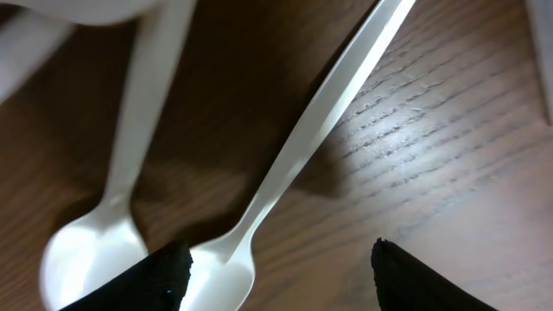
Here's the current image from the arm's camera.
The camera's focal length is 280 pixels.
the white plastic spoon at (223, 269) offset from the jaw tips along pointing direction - 1.5 cm.
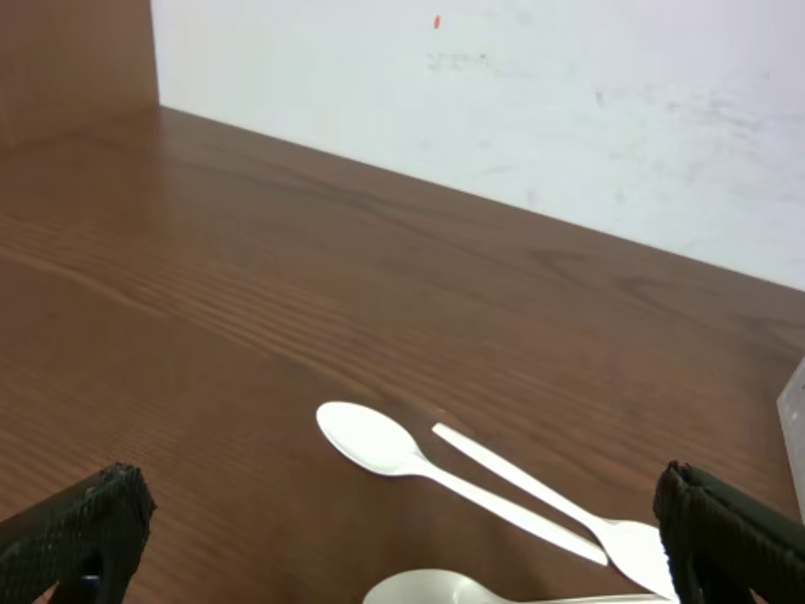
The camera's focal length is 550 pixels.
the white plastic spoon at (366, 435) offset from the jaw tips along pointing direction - 16.8 cm.
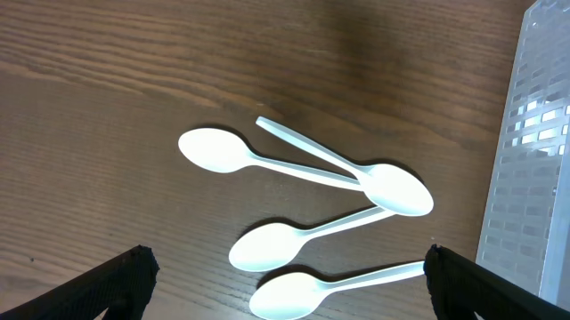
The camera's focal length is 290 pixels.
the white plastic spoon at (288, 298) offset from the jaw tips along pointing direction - 9.9 cm.
